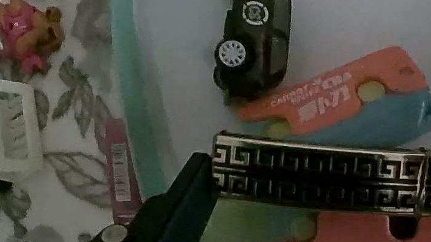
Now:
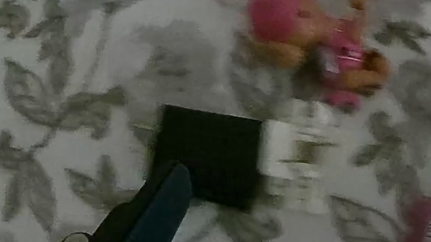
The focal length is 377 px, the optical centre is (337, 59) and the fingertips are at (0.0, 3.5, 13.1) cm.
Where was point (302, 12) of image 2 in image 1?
out of view
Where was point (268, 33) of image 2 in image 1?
out of view
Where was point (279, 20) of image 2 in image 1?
out of view
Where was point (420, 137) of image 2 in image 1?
[102, 64]
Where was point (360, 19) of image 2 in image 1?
out of view
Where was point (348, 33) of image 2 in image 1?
[9, 11]
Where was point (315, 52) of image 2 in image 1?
out of view
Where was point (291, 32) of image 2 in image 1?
out of view
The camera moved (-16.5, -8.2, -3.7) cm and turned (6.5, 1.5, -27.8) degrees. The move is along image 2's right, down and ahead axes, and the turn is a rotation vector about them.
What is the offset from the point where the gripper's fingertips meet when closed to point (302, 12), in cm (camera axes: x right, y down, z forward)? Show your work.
In image 1: out of view, so can't triangulate
Depth ≈ 17.9 cm
Right of the camera = (x - centre x) * depth / focal length = (302 - 337) * 17.9 / 377 = -1.7 cm
Down from the camera = (y - centre y) * depth / focal length = (12 - 59) * 17.9 / 377 = -2.2 cm
Offset = (right, down, depth) - fingertips = (-1.7, -2.2, 17.9) - (0.0, 3.5, 13.1) = (-1.7, -5.7, 4.8) cm
Is that point where the fingertips would close? no
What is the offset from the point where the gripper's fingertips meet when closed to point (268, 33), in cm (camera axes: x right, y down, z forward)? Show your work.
In image 1: out of view, so can't triangulate
Depth ≈ 17.9 cm
Right of the camera = (x - centre x) * depth / focal length = (268 - 337) * 17.9 / 377 = -3.3 cm
Down from the camera = (y - centre y) * depth / focal length = (33 - 59) * 17.9 / 377 = -1.2 cm
Offset = (right, down, depth) - fingertips = (-3.3, -1.2, 17.9) - (0.0, 3.5, 13.1) = (-3.3, -4.7, 4.8) cm
Is that point where the fingertips would close? no
